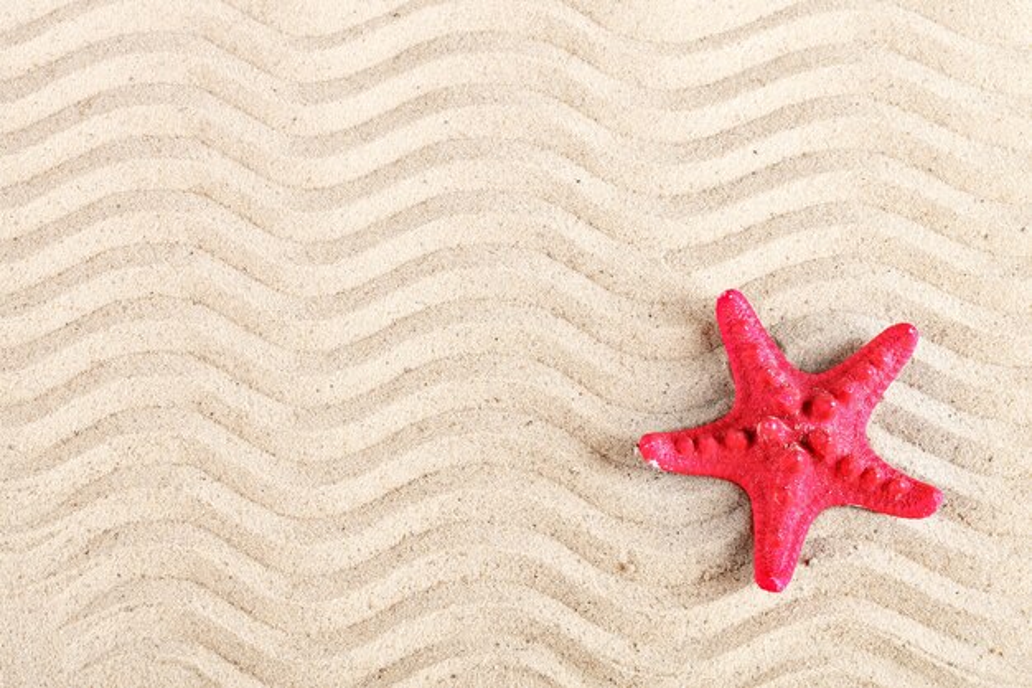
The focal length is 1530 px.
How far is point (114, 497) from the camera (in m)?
0.52
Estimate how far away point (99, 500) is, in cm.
52.3
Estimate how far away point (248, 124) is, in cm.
53.4
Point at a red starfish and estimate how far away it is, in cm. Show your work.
Pixel: (797, 439)
Edge pixels: (717, 320), (928, 515)
Size in pixels = √((928 − 717)² + (515 − 320)²) = 287 px
Real size ≈ 9.2 cm
Distance from the camera = focal length × real size ÷ size in pixels = 1530 × 9.2 ÷ 287 = 49.0 cm
